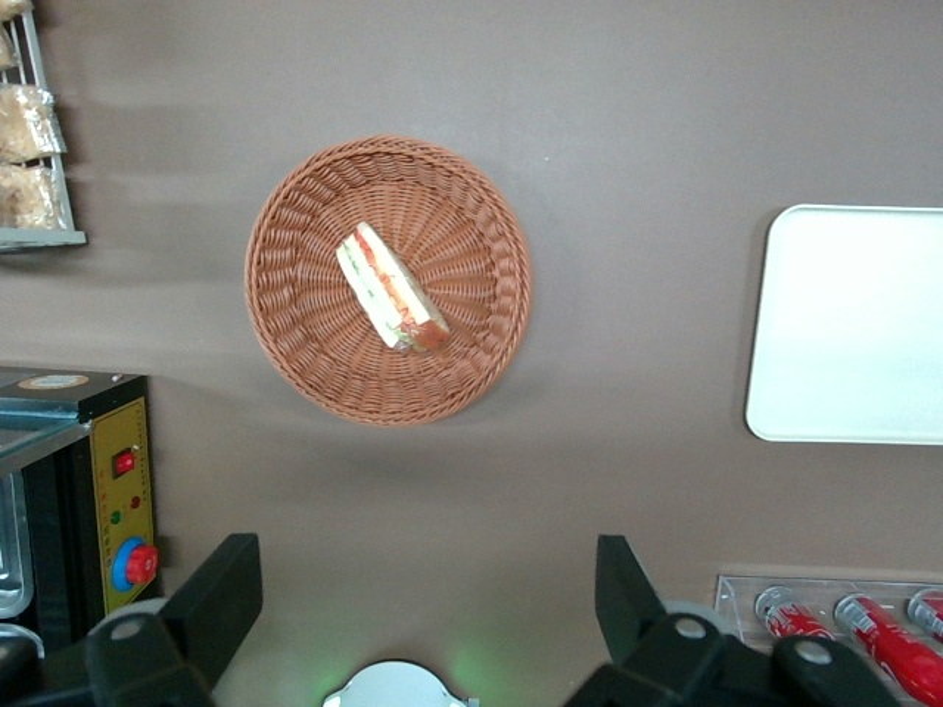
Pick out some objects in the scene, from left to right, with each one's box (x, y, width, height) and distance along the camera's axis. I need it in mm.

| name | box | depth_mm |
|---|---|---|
| gray metal rack | [0, 12, 87, 241] | 565 |
| black yellow toaster oven | [0, 367, 159, 284] | 558 |
| round wicker basket | [246, 136, 284, 290] | 606 |
| wrapped sandwich | [336, 222, 113, 130] | 526 |
| white rectangular tray | [746, 205, 197, 240] | 639 |
| red soda can | [754, 586, 80, 53] | 674 |
| red soda can | [834, 594, 109, 113] | 589 |

